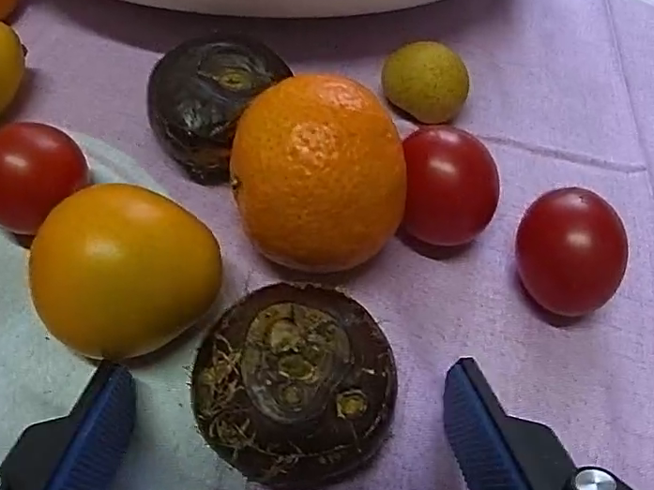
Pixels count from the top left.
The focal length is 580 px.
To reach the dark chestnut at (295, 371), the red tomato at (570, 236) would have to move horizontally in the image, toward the left.
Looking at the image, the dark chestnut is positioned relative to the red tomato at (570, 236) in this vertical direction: down.
